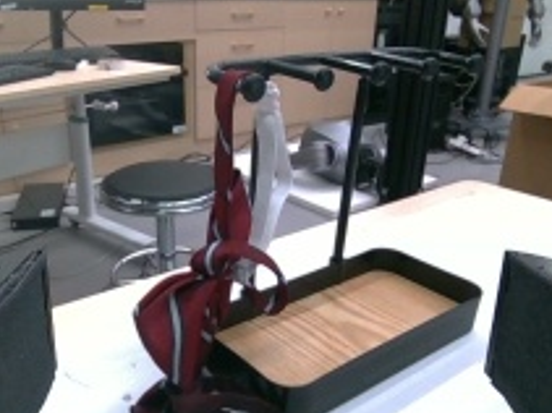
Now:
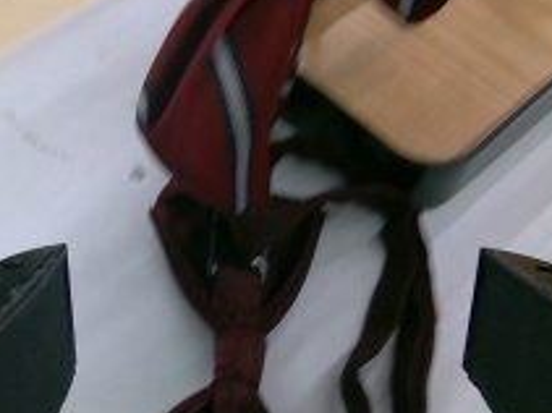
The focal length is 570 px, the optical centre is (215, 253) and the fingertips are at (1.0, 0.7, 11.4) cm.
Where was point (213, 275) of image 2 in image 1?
out of view
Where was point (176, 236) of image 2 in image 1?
out of view
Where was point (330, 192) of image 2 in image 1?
[230, 397]
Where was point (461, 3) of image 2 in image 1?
[327, 330]
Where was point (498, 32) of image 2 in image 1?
[345, 344]
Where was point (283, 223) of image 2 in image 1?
[203, 406]
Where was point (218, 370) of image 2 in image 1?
out of view
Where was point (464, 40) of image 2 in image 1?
[326, 347]
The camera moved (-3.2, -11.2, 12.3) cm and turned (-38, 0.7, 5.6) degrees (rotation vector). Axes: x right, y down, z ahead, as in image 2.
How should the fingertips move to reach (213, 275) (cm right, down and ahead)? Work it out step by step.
In image 1: out of view, so can't triangulate
Depth ≈ 16.8 cm
Right of the camera = (x - centre x) * depth / focal length = (213 - 215) * 16.8 / 570 = -0.1 cm
Down from the camera = (y - centre y) * depth / focal length = (275 - 253) * 16.8 / 570 = 0.6 cm
From the fingertips = (right, down, depth) - fingertips = (-0.1, 0.6, 16.8) - (1.0, 0.7, 11.4) = (-1.1, -0.1, 5.4) cm
Between the fingers? no
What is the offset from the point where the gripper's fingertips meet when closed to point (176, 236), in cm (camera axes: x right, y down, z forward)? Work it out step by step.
In image 1: out of view, so can't triangulate
Depth ≈ 18.1 cm
Right of the camera = (x - centre x) * depth / focal length = (176 - 215) * 18.1 / 570 = -1.2 cm
Down from the camera = (y - centre y) * depth / focal length = (236 - 253) * 18.1 / 570 = -0.5 cm
From the fingertips = (right, down, depth) - fingertips = (-1.2, -0.5, 18.1) - (1.0, 0.7, 11.4) = (-2.2, -1.2, 6.7) cm
Between the fingers? no
